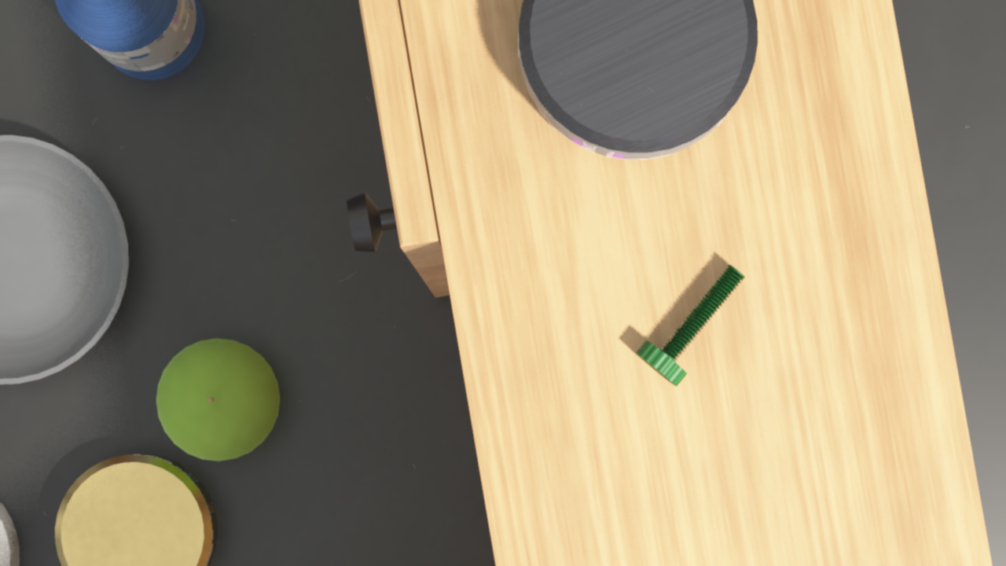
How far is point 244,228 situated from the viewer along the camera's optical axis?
4.657 feet

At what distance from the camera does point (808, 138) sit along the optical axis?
3.070 ft

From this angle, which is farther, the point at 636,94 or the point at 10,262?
the point at 10,262

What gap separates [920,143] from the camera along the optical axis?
4.663 ft

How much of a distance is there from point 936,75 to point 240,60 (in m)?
0.387

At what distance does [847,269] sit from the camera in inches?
36.76

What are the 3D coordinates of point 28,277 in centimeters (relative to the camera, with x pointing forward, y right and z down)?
(141.4, -26.2, -0.3)

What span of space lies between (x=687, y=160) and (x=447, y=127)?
0.089 meters

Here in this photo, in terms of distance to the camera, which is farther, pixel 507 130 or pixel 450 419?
pixel 450 419

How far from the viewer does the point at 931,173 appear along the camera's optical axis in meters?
1.421

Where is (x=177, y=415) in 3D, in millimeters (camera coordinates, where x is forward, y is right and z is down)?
(1359, -173, 70)

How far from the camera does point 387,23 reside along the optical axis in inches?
36.92

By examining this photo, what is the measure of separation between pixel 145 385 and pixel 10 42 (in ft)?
0.673

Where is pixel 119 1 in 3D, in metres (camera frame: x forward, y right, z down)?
(1.248, -0.187, -0.137)

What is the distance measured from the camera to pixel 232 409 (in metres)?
1.355

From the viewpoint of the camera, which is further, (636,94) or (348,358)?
(348,358)

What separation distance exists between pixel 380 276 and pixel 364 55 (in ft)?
0.405

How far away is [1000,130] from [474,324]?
576mm

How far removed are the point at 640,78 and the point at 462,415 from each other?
1.765ft

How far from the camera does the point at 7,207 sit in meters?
1.416

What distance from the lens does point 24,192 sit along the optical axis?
1.415 meters
